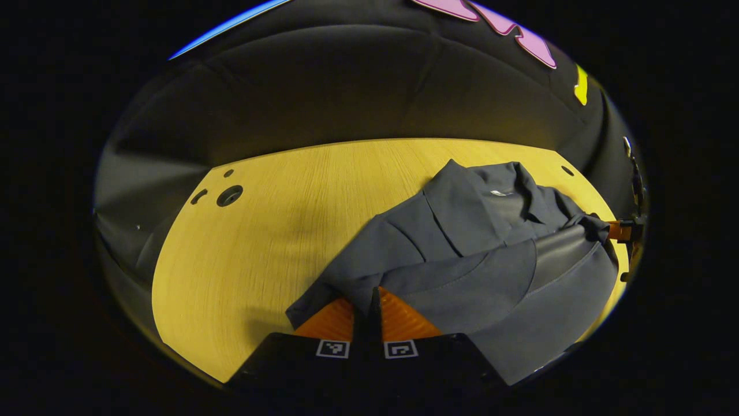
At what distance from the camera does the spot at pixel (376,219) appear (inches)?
7.7 inches
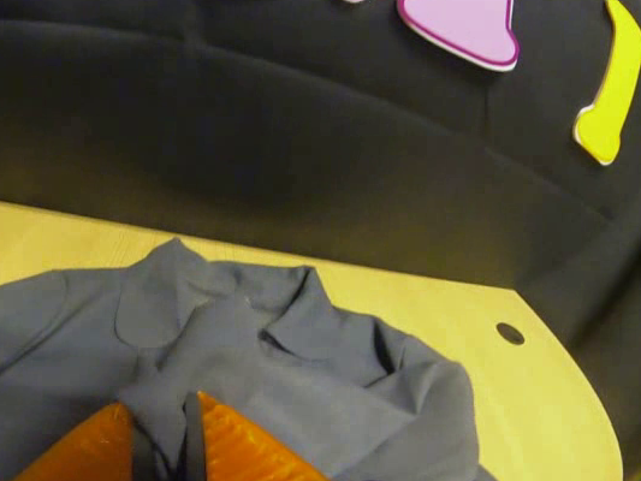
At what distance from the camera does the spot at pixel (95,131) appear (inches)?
12.3 inches
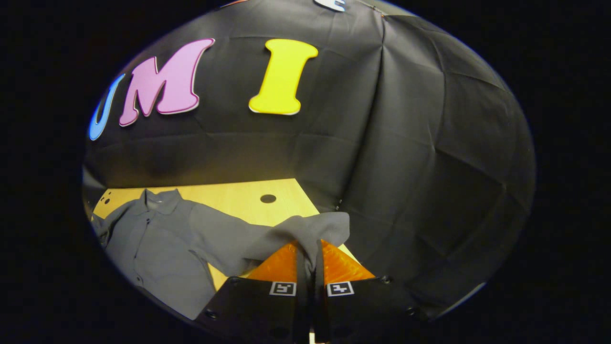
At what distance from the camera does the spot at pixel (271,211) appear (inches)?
16.0 inches
